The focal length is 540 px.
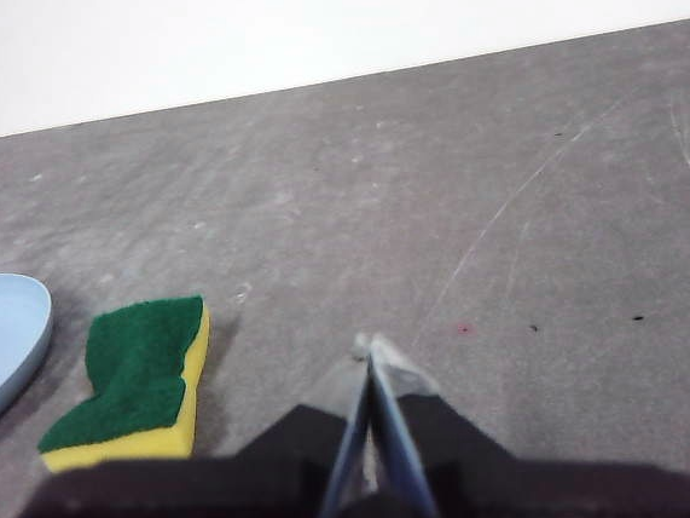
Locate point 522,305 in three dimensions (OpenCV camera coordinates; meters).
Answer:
(0.103, 0.027, 0.311)

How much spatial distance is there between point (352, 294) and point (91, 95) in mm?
659

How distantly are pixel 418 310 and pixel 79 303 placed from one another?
0.848ft

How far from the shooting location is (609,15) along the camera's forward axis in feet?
2.204

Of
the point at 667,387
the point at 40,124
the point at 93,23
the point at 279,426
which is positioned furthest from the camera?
the point at 40,124

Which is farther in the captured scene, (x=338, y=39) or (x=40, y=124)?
(x=40, y=124)

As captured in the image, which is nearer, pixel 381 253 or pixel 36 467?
pixel 36 467

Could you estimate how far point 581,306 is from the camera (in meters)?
0.299

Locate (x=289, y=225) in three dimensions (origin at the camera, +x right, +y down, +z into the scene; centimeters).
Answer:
(-4.5, -2.7, 44.6)

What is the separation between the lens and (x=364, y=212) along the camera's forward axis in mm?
439

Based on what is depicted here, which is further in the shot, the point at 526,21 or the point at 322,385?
the point at 526,21

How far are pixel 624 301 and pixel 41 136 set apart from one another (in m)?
0.841

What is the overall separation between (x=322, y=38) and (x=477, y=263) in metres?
0.499

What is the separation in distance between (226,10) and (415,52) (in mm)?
257

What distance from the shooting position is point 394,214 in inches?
16.73

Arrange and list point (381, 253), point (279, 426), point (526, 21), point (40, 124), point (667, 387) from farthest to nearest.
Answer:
point (40, 124), point (526, 21), point (381, 253), point (667, 387), point (279, 426)

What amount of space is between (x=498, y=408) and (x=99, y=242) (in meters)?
0.384

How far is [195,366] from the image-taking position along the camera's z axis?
302 mm

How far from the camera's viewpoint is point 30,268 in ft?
1.586

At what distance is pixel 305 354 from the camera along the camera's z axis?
1.045ft

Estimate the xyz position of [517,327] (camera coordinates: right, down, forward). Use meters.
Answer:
(0.095, 0.038, 0.297)

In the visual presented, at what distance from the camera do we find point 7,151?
0.806 metres

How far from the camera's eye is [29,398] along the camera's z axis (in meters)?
0.342
